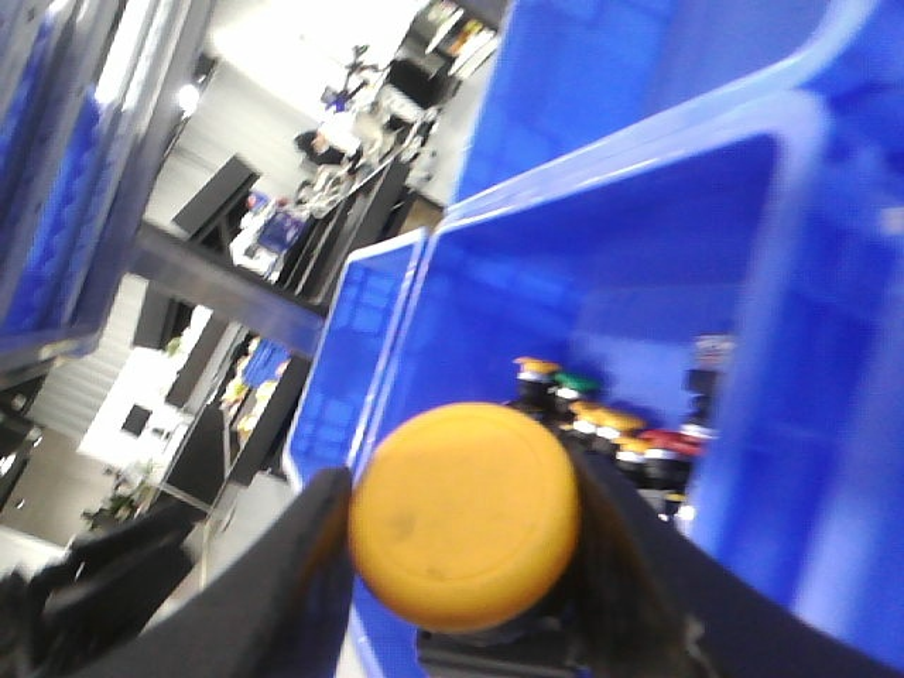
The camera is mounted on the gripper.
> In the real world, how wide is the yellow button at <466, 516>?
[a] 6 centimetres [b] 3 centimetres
b
